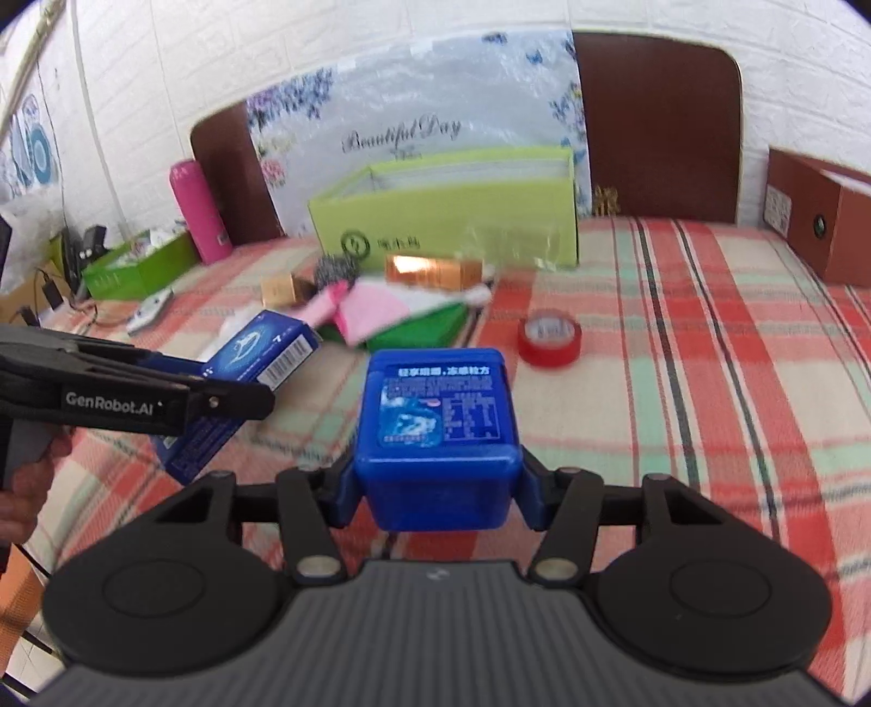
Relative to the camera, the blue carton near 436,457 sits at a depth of 0.108 m.
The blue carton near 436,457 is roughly 0.047 m across.
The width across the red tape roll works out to 0.044 m.
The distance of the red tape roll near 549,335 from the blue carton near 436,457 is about 0.190 m.
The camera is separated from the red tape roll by 0.277 m.
